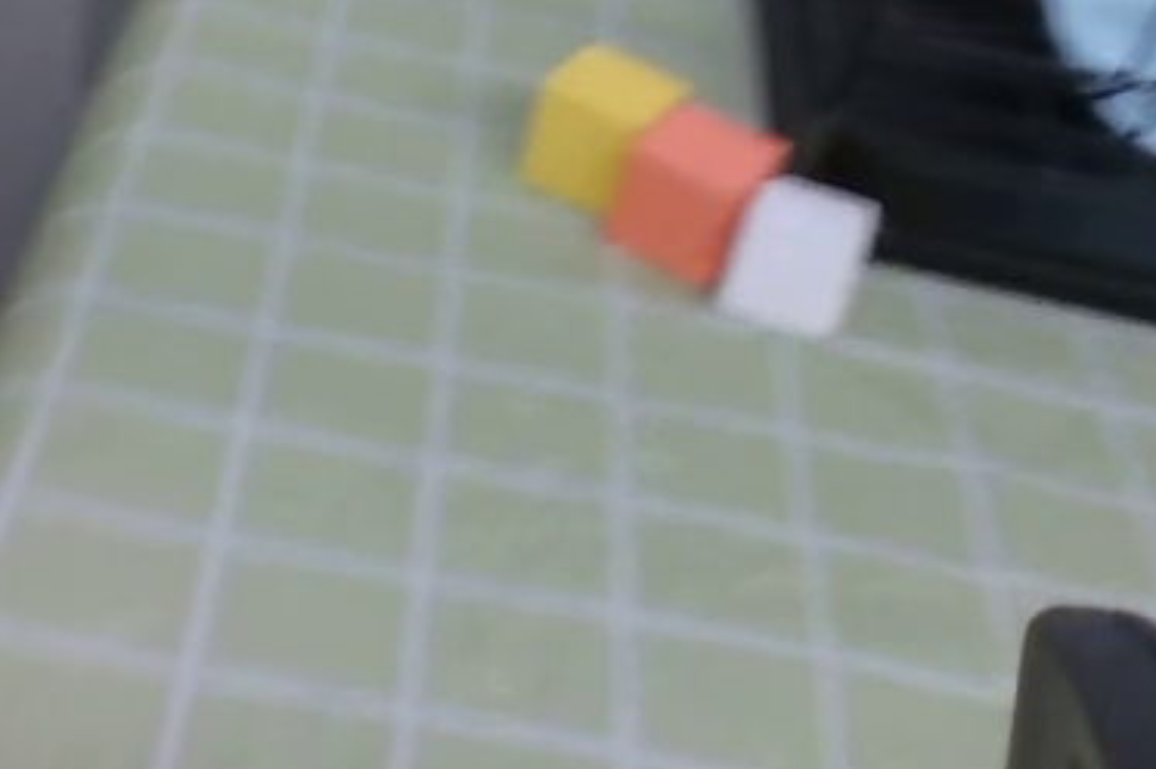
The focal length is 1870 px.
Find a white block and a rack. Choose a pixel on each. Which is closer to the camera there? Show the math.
White block: pixel (801, 252), depth ≈ 53.5 cm
Rack: pixel (918, 82), depth ≈ 64.8 cm
Compare the depths: 53.5 < 64.8
Closer: white block
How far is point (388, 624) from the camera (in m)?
0.42
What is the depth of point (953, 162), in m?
0.58
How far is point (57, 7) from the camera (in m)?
0.84
